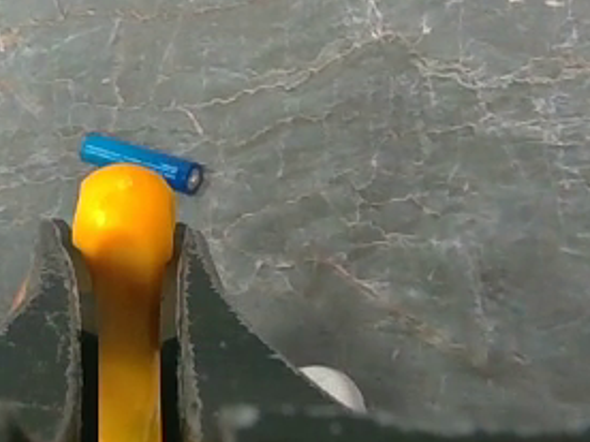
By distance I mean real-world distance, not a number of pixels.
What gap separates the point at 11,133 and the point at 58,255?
0.176m

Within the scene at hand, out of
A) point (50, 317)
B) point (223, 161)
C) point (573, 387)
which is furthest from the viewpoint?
point (223, 161)

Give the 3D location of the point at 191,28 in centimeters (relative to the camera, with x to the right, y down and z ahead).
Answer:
(-3.5, -6.5, 27.9)

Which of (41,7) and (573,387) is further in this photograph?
(41,7)

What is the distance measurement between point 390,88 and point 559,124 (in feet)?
0.153

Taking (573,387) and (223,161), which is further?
(223,161)

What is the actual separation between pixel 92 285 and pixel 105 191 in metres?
0.015

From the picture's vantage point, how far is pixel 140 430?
15.5 centimetres

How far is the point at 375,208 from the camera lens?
0.241 meters

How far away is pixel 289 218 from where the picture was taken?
0.810 ft

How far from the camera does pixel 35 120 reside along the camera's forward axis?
287 mm

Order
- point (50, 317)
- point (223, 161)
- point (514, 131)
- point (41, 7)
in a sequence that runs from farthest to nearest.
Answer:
1. point (41, 7)
2. point (223, 161)
3. point (514, 131)
4. point (50, 317)

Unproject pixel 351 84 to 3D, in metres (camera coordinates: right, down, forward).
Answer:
(0.016, -0.041, 0.255)

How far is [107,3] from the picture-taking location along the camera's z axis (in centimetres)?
29.4

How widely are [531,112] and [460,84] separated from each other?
2.1cm

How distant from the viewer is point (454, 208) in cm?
23.4

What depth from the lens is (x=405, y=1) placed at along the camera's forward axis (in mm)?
258

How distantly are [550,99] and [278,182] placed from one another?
77 mm

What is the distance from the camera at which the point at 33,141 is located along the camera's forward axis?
0.284m

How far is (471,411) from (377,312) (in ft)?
0.108

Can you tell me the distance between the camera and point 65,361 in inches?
3.65

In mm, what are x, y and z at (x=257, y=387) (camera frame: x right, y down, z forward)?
(-4, 17, 89)

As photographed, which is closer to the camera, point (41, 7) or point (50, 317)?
point (50, 317)
